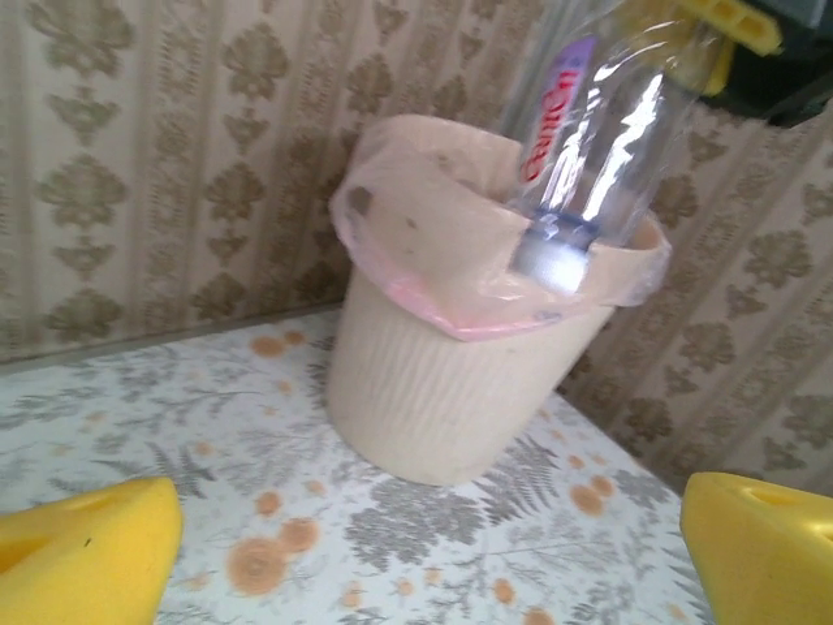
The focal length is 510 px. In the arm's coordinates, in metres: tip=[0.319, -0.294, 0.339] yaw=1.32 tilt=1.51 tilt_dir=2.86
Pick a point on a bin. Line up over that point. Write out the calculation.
Bin: at (430, 391)
Where the gripper would land: below the picture
Gap right in the picture ≈ 0.071 m
Gap up in the picture ≈ 0.283 m
Picture right, in the arm's axes = (cos(yaw), sin(yaw)) = (cos(1.32), sin(1.32)) = (0.248, 0.969)
Picture up, in the arm's axes = (-sin(yaw), cos(yaw)) = (-0.969, 0.248)
Move = gap right × picture right + gap up × picture up = 0.071 × (0.248, 0.969) + 0.283 × (-0.969, 0.248) = (-0.257, 0.139) m
Target = tip + move = (0.319, -0.294) + (-0.257, 0.139) = (0.062, -0.155) m
Length of the move = √((-0.257)² + 0.139²) = 0.292 m
Already lined up (within 0.02 m)? 0.292 ≥ 0.02, so no
